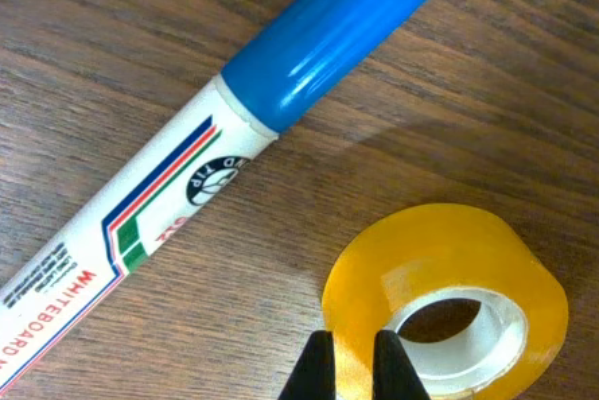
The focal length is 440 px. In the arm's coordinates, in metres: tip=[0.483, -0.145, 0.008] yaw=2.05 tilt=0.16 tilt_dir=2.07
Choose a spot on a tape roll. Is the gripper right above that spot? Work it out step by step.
Tape roll: pixel (440, 252)
Spot straight below the gripper: (354, 352)
Gap right in the picture ~ 0.018 m
Gap up in the picture ~ 0.022 m
Picture right, in the arm's axes = (cos(yaw), sin(yaw)) = (cos(2.05), sin(2.05)) = (-0.461, 0.887)
Picture up, in the arm's axes = (-sin(yaw), cos(yaw)) = (-0.887, -0.461)
Move = gap right * picture right + gap up * picture up = 0.018 * (-0.461, 0.887) + 0.022 * (-0.887, -0.461) = (-0.028, 0.006) m
New position = tip + move = (0.483, -0.145) + (-0.028, 0.006) = (0.455, -0.139) m
Distance to move = sqrt((-0.028)**2 + 0.006**2) = 0.029 m
Lined up (within 0.02 m)? 0.029 >= 0.02, so no
